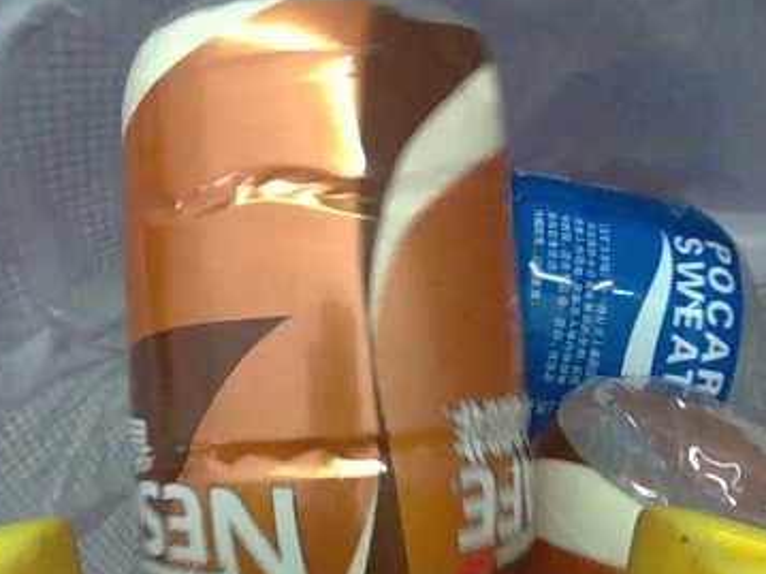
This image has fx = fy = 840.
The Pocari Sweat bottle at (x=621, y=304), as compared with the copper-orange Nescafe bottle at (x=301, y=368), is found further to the right in the image.
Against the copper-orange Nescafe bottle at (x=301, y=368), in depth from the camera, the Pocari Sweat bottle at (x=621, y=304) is farther.
